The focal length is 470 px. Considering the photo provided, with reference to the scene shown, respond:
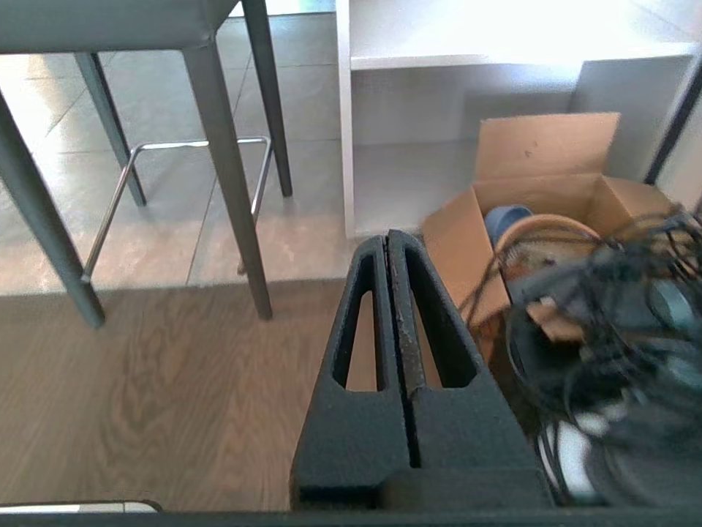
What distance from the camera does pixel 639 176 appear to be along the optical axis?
0.910m

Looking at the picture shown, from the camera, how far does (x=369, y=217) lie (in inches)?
38.68

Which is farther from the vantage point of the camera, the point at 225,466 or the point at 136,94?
the point at 136,94

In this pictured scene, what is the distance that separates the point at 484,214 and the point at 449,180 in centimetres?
15.8

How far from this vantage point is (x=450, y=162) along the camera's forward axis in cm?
111.6

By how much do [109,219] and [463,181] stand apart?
786 millimetres

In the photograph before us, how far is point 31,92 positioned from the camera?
5.948 feet

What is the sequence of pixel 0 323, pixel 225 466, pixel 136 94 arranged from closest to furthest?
pixel 225 466, pixel 0 323, pixel 136 94

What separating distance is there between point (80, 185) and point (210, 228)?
0.474 metres

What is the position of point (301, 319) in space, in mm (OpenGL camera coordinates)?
(-99, -114, -963)

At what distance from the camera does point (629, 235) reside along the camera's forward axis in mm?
800

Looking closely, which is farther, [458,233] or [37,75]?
[37,75]

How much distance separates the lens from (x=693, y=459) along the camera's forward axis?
42.3 cm

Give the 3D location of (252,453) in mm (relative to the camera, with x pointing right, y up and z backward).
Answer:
(-160, -310, -767)

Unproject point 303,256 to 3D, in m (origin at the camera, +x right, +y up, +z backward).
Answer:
(-0.110, 0.016, -1.099)

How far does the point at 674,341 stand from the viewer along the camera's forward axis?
494mm

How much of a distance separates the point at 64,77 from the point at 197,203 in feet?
3.801

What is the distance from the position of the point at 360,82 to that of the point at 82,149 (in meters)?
0.964

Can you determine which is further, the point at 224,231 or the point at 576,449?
the point at 224,231

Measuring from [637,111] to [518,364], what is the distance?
2.146 feet

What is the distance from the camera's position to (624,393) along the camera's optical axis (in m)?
0.492

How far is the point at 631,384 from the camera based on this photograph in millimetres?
487

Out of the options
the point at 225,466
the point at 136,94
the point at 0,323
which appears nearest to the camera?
the point at 225,466
